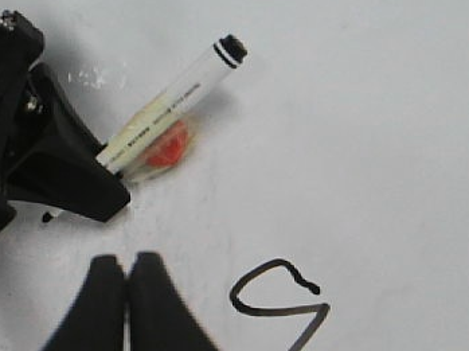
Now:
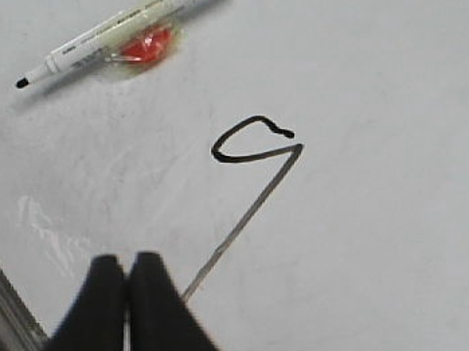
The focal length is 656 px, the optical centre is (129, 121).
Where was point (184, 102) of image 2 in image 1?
[203, 228]
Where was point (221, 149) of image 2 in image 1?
[239, 296]
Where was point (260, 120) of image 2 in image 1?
[283, 265]
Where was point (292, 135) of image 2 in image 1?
[318, 290]
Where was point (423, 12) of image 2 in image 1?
out of view
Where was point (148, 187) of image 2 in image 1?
hidden
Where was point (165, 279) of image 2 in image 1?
on the gripper
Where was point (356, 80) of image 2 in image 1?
[394, 228]
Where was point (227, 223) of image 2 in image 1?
out of view
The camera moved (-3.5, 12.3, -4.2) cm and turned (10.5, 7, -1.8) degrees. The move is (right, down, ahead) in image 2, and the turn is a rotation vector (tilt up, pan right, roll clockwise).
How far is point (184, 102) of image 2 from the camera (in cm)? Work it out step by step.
Same point in image 1: (203, 228)
Lens distortion: small
Without the rotation = (203, 228) rotated by (-10.5, -7, 1.8) degrees = (118, 357)
Parallax in y = 357 - 102 = 255 px
Pixels from centre = 357 - 121 = 236 px
Depth = (focal length * move down - pixels from centre * move ahead) / parallax = (656 * 12.3 - 236 * (-4.2)) / 255 = (8068.8 - (-991.2)) / 255 = 9060 / 255 = 35.5 cm
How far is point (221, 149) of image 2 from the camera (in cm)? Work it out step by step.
Same point in image 1: (239, 296)
Lens distortion: small
Without the rotation = (239, 296) rotated by (-10.5, -7, 1.8) degrees = (155, 432)
Parallax in y = 432 - 149 = 283 px
Pixels from centre = 432 - 121 = 311 px
Depth = (focal length * move down - pixels from centre * move ahead) / parallax = (656 * 12.3 - 311 * (-4.2)) / 283 = (8068.8 - (-1306.2)) / 283 = 9375 / 283 = 33.1 cm
